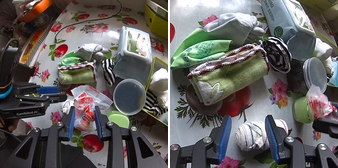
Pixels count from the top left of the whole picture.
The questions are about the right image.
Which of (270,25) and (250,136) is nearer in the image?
(250,136)

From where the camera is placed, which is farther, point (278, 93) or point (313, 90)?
point (278, 93)

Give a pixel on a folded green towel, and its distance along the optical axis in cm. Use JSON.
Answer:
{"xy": [229, 74], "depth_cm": 14.6}

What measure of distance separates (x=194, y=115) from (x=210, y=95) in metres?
0.047

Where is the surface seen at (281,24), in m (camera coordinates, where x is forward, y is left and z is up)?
(0.192, -0.053, 0.115)

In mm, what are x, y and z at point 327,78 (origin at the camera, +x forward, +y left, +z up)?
(247, -192, 18)

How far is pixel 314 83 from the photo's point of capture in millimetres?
182

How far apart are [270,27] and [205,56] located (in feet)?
0.493

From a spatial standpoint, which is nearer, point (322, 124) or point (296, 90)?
point (322, 124)

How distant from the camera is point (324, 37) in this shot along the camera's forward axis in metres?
0.289

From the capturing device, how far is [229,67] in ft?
0.466

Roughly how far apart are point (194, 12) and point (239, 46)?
0.390 feet

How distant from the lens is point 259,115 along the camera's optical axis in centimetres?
18.9

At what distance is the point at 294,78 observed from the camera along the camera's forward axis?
0.697 ft

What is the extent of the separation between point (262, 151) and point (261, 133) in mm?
69

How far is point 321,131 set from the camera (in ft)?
0.346

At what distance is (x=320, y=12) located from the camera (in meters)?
0.420

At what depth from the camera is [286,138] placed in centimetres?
7.8
